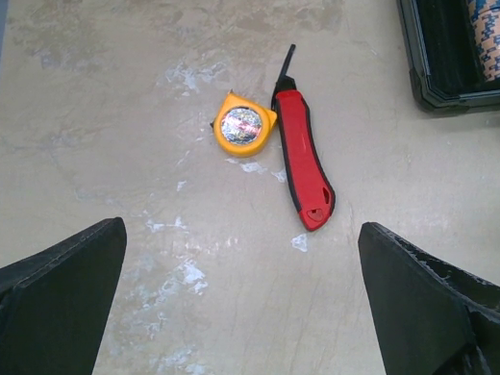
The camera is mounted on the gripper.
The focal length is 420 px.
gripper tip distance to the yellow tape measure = 27.5 cm
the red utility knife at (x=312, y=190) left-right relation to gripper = right
